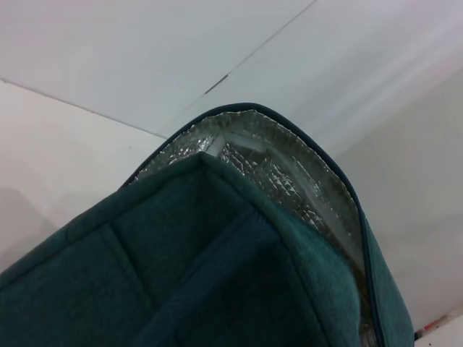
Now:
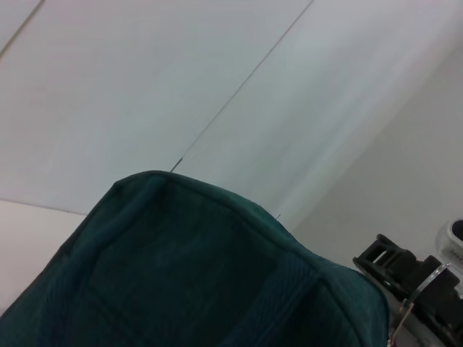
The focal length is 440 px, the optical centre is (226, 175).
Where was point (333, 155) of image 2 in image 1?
[383, 102]
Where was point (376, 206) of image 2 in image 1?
[411, 164]
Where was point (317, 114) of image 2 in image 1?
[384, 53]
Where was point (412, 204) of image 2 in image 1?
[450, 170]
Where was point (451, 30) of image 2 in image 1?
out of view
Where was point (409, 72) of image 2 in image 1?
out of view
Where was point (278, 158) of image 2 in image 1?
[328, 95]
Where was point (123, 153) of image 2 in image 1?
[161, 57]
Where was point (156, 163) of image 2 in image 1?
[196, 75]
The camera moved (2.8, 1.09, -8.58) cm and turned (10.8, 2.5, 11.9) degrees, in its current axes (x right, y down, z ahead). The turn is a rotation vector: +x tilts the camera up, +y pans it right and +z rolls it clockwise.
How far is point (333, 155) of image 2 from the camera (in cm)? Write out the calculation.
Match in image 1: (383, 102)
Lens distortion: small
Corrected for the turn = (383, 102) rotated by (-10.8, -2.5, -11.9) degrees = (350, 158)
Parallax in x = 350 - 333 = 17 px
Pixels from centre = 350 - 226 = 124 px
Depth = (focal length × move right - pixels from centre × move ahead) / parallax = (440 × 2.8 - 124 × (-8.58)) / 17 = (1232 - (-1063.92)) / 17 = 2295.92 / 17 = 135.1 cm
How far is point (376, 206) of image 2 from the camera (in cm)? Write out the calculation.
Match in image 1: (411, 164)
Lens distortion: small
Corrected for the turn = (411, 164) rotated by (-10.8, -2.5, -11.9) degrees = (392, 211)
Parallax in x = 392 - 376 = 16 px
Pixels from centre = 392 - 226 = 166 px
Depth = (focal length × move right - pixels from centre × move ahead) / parallax = (440 × 2.8 - 166 × (-8.58)) / 16 = (1232 - (-1424.28)) / 16 = 2656.28 / 16 = 166.0 cm
